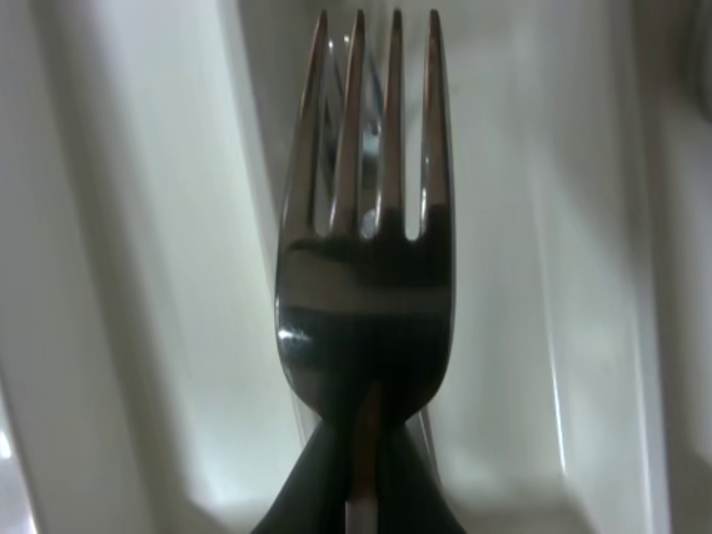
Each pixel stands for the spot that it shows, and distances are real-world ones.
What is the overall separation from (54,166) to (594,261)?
208 mm

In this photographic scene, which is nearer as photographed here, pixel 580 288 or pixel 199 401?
pixel 580 288

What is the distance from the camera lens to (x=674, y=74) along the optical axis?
170 mm

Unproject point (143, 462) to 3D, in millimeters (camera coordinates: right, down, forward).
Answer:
(-89, 81, 200)

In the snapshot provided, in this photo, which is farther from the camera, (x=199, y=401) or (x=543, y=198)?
(x=199, y=401)

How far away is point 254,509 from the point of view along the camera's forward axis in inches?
8.20

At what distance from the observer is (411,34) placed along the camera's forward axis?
17.1cm

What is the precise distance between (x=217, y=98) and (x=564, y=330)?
0.161m

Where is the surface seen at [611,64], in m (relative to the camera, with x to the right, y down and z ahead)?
(0.092, -0.073, 0.172)

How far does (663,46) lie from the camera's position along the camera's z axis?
0.556ft

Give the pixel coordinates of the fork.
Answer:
(364, 252)

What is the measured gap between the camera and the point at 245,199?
0.189 metres

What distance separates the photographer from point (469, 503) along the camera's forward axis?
0.652 feet

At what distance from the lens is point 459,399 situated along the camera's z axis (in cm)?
19.3

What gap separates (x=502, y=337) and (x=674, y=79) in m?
0.112

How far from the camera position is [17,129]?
0.573 feet
